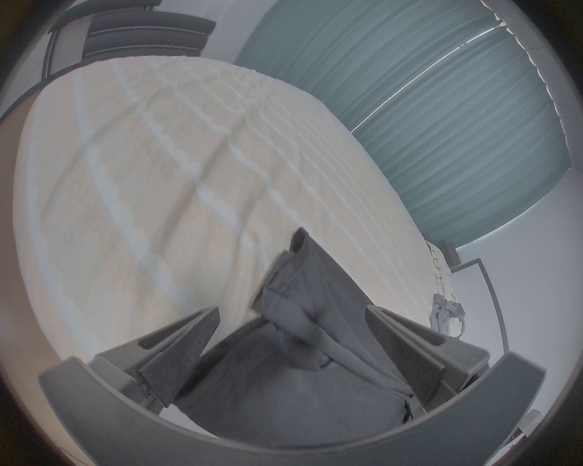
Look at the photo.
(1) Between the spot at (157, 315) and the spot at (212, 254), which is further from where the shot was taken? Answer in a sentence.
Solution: Comparing the spot at (157, 315) and the spot at (212, 254), the more distant object is the spot at (212, 254).
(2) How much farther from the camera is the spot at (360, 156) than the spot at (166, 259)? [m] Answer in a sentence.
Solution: The extra depth of the spot at (360, 156) over the spot at (166, 259) is 0.602 meters.
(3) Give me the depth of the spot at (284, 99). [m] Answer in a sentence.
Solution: From the viewpoint of this photo, the spot at (284, 99) is 0.430 meters away.
